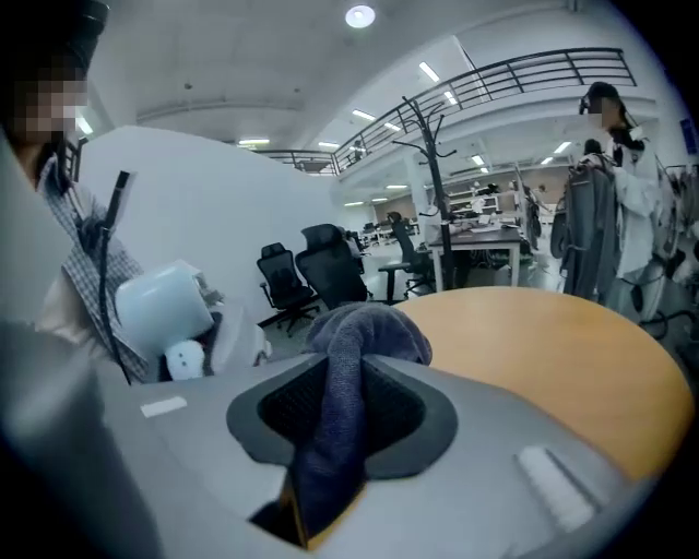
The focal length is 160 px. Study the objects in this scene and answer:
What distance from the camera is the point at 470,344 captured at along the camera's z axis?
12.89 inches

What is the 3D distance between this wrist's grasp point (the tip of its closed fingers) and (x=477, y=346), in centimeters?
39.4

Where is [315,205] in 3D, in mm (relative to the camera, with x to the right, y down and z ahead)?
(-553, -1194, 2670)

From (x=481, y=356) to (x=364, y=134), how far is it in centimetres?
532.6

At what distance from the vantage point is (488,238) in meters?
1.067

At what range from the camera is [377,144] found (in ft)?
11.692

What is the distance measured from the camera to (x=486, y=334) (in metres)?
0.332

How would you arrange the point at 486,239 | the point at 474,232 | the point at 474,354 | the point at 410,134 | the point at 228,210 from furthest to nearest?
the point at 410,134 > the point at 228,210 > the point at 474,232 > the point at 486,239 > the point at 474,354

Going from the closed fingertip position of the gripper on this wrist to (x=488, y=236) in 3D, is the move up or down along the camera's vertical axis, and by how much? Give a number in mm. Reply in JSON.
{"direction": "up", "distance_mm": 384}

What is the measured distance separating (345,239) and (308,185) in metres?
1.950

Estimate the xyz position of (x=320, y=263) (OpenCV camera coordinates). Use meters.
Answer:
(-0.172, -0.075, 1.043)

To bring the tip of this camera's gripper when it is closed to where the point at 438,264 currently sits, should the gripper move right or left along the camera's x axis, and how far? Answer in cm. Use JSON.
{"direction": "right", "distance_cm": 86.6}

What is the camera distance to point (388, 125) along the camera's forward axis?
3198mm

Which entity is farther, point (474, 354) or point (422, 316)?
point (422, 316)

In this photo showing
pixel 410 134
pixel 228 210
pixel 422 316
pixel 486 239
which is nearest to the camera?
pixel 422 316

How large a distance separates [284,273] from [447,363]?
218.8 cm

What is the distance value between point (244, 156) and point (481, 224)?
3265 mm

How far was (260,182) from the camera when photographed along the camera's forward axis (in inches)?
80.77

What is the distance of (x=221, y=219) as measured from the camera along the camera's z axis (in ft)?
5.726

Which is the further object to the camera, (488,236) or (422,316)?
(488,236)

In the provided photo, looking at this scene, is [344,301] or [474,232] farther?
[474,232]

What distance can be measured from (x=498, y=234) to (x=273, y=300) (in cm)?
250.3

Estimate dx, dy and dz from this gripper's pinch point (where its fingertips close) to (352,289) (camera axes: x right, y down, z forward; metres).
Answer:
(0.040, 0.047, 1.028)

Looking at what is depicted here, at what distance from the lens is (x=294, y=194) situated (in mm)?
2410

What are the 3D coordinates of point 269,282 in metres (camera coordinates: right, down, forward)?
(-1.043, 0.091, 2.075)

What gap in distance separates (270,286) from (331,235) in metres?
1.417

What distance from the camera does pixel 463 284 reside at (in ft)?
5.151
